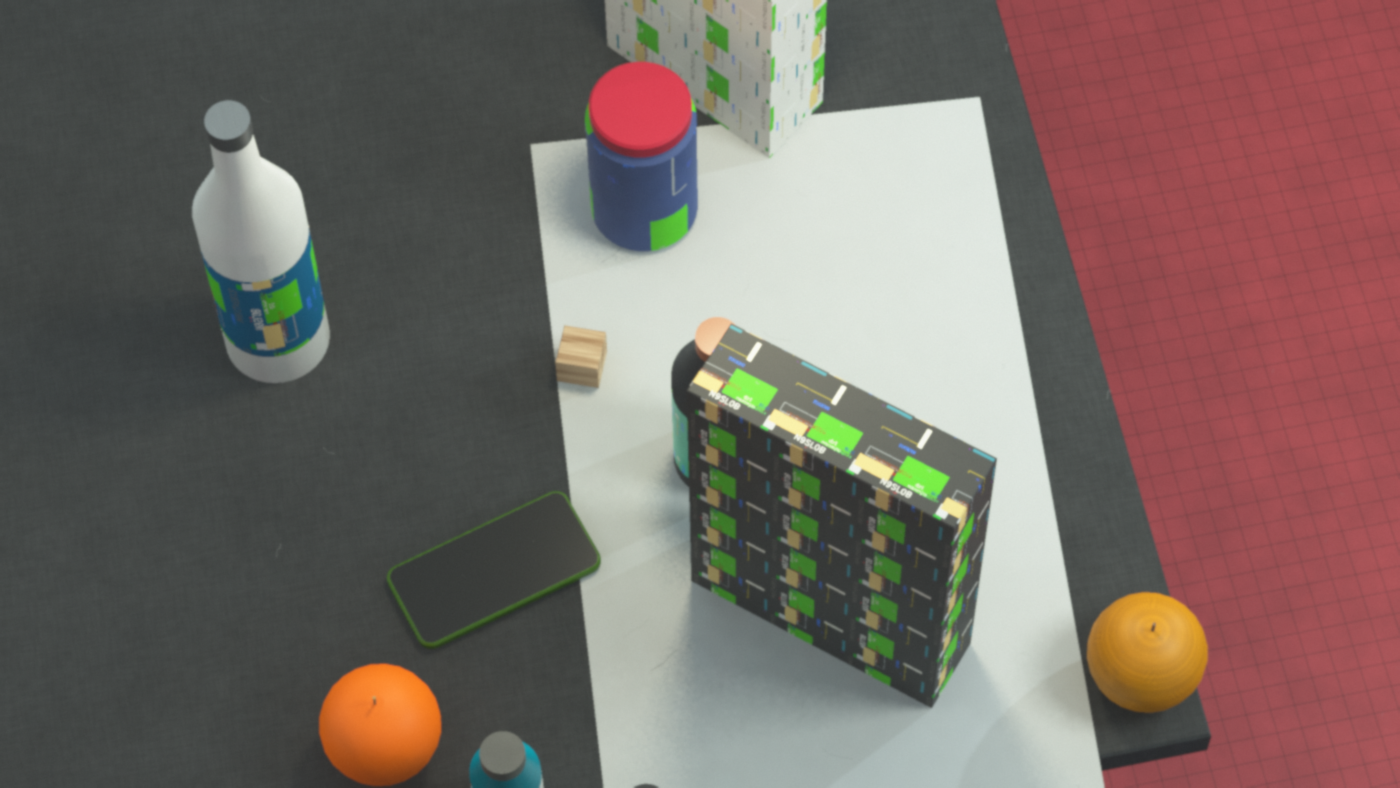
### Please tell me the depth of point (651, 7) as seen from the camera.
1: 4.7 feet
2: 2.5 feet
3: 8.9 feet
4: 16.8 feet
3: 8.9 feet

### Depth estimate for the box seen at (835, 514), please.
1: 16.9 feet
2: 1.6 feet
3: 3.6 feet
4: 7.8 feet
4: 7.8 feet

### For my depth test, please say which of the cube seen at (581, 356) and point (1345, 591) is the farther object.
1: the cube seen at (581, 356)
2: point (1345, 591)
2: point (1345, 591)

